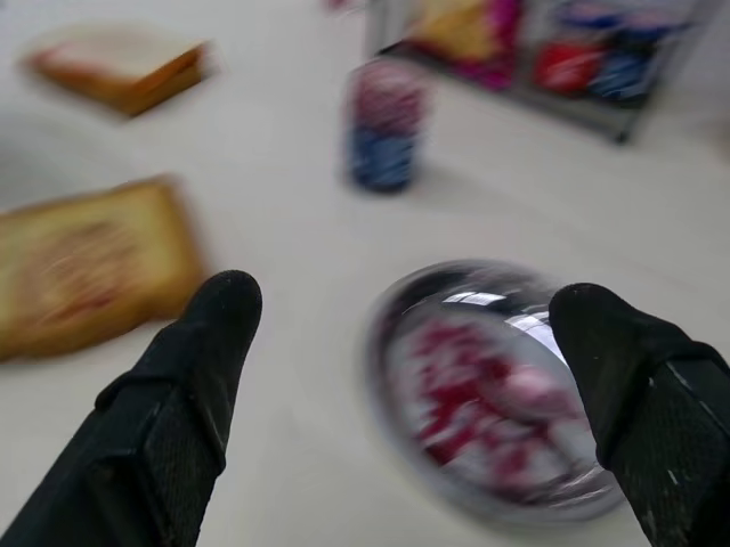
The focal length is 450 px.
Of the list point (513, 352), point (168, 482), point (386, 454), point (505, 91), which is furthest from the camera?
point (505, 91)

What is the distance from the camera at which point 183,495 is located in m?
0.07

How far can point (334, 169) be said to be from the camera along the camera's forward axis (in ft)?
1.14

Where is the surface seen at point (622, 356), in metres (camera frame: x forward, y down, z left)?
(0.078, 0.014, -0.046)

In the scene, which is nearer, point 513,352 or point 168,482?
point 168,482

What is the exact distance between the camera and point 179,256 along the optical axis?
0.793 feet

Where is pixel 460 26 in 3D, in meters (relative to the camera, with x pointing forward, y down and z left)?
(0.464, -0.258, -0.106)

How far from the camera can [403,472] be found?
19.2 cm

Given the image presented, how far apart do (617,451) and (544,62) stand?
49.7cm

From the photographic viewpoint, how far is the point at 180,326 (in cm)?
7.8

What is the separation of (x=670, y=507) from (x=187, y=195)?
1.018 feet

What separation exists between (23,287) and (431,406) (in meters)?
0.21

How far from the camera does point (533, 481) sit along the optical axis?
187mm

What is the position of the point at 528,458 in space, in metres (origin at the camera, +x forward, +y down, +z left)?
(0.191, 0.079, -0.073)

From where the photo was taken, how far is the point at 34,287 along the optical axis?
0.22 m

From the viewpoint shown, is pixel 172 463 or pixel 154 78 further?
pixel 154 78

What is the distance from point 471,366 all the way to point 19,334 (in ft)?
0.72

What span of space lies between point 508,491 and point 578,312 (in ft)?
0.41

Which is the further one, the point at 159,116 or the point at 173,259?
the point at 159,116

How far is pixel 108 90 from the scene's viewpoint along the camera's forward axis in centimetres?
37.2

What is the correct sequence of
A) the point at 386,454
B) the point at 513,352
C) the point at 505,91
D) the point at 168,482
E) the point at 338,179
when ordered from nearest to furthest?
the point at 168,482, the point at 386,454, the point at 513,352, the point at 338,179, the point at 505,91

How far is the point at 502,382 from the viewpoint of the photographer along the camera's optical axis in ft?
0.72

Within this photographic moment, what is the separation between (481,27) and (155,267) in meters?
0.40
